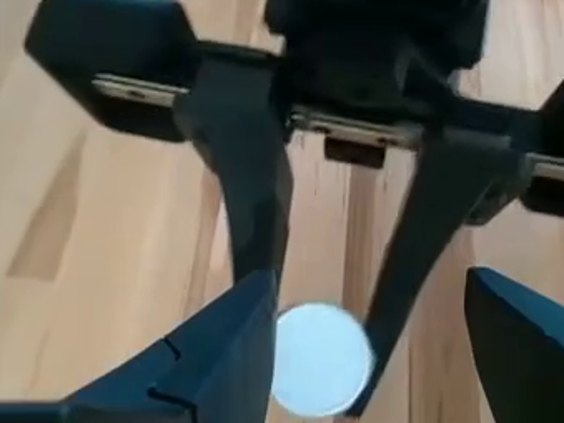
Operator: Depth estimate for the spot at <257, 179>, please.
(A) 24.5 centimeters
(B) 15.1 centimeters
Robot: B
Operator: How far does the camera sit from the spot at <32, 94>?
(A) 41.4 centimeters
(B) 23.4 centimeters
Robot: A
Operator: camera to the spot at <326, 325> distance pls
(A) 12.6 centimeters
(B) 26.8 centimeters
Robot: A
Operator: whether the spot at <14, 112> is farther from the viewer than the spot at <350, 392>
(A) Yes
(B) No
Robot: A
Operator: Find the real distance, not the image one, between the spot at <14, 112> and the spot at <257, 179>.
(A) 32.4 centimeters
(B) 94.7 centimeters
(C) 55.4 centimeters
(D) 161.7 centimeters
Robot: A
